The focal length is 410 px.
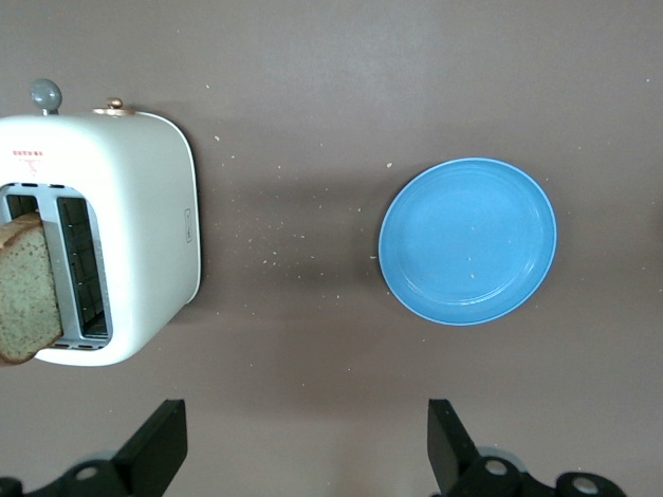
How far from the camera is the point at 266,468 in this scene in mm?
608

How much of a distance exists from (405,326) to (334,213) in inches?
6.79

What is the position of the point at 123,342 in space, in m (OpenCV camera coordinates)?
(-0.185, 0.083, 0.363)

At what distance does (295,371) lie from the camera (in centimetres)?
55.3

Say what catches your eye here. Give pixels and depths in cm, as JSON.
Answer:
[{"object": "toaster", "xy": [136, 206], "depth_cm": 35.0}]

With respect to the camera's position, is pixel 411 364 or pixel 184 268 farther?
pixel 411 364

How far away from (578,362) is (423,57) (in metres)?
0.42

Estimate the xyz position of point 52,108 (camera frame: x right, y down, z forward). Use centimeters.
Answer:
(-22.3, -11.2, 32.8)

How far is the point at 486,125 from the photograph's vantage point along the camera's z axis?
1.456 ft

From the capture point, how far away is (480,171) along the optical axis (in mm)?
446

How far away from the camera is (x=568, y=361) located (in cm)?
52.4

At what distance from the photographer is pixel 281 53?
43.4cm

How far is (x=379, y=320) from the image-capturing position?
20.59 inches

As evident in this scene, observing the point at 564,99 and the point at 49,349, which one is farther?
the point at 564,99

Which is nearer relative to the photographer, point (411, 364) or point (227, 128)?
point (227, 128)

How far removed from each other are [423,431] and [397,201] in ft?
1.10

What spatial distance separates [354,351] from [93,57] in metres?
0.46

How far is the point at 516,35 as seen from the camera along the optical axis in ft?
1.36
